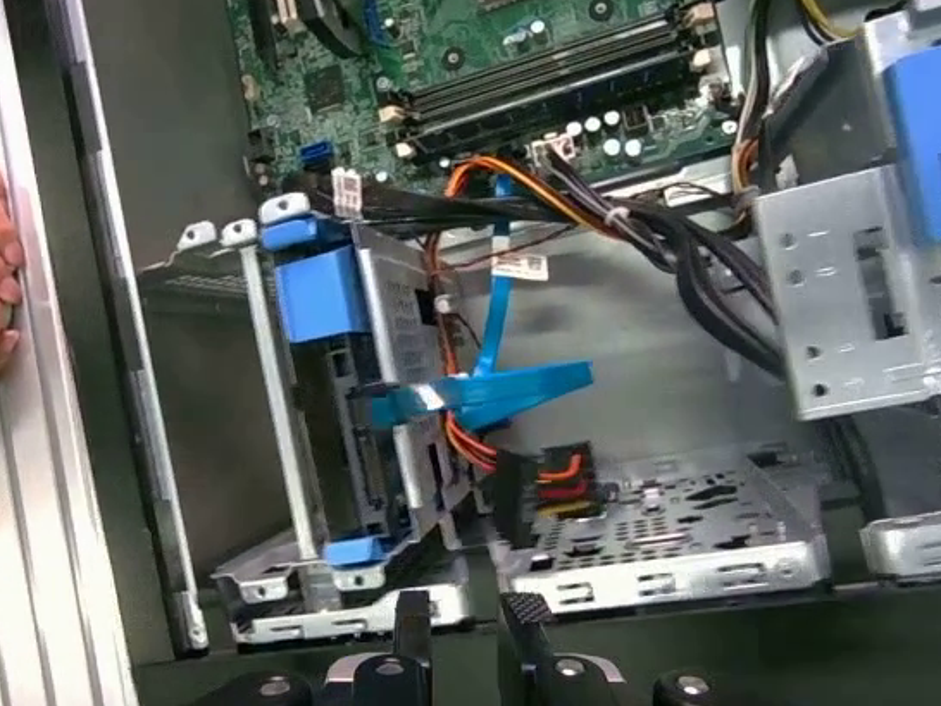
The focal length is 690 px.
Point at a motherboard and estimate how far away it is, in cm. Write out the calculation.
Location: (398, 59)
Opposite edges: (241, 66), (722, 61)
Apparent size = √((722 - 241)² + (66 - 61)²) = 481 px
Physical size ≈ 25.5 cm
Depth = focal length × physical size / apparent size = 690 × 25.5 / 481 = 36.6 cm
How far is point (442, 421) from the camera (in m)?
0.279
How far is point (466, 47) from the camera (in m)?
0.351
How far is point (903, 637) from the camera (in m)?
0.167
